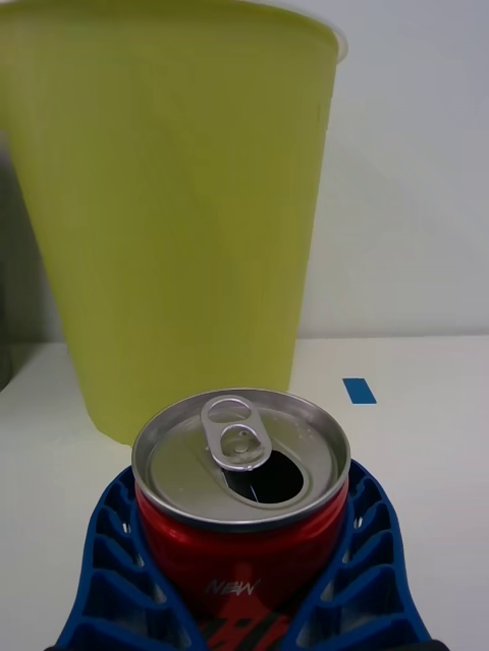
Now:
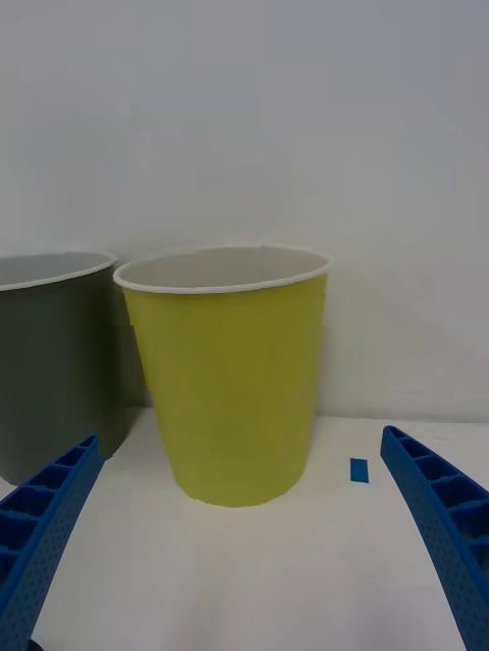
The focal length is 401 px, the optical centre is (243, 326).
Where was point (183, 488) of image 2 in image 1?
[111, 432]
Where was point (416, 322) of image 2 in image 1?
[413, 201]
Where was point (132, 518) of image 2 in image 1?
[23, 484]
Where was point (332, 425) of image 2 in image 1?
[306, 347]
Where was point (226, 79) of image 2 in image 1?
out of view
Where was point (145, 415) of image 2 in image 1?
[43, 352]
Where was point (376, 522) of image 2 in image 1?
[405, 446]
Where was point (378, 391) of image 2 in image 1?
[361, 299]
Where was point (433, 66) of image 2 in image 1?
out of view
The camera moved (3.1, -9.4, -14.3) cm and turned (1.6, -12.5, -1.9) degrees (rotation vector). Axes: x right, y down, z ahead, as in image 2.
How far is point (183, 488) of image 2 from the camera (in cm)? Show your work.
Same point in image 1: (111, 432)
Lens distortion: small
Without the rotation = (111, 432) rotated by (-1.6, 12.5, 1.9) degrees = (199, 436)
Disparity in y = 436 - 488 = -52 px
Pixels from centre = 436 - 326 = 110 px
Depth = (focal length · move down - pixels from centre · move ahead) / disparity = (401 · (-9.4) - 110 · (-14.3)) / (-52) = (-3769.4 - (-1573)) / (-52) = -2196.4 / (-52) = 42.2 cm
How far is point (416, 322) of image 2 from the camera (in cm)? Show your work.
Same point in image 1: (413, 201)
Lens distortion: small
Without the rotation = (413, 201) rotated by (-1.6, 12.5, 1.9) degrees = (531, 206)
Disparity in y = 206 - 322 = -116 px
Pixels from centre = 206 - 326 = -120 px
Depth = (focal length · move down - pixels from centre · move ahead) / disparity = (401 · (-9.4) - (-120) · (-14.3)) / (-116) = (-3769.4 - 1716) / (-116) = -5485.4 / (-116) = 47.3 cm
